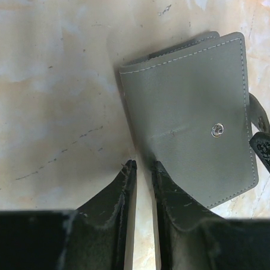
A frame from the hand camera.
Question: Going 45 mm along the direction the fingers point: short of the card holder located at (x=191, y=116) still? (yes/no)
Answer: no

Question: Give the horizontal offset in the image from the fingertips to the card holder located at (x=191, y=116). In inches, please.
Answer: 1.1 right

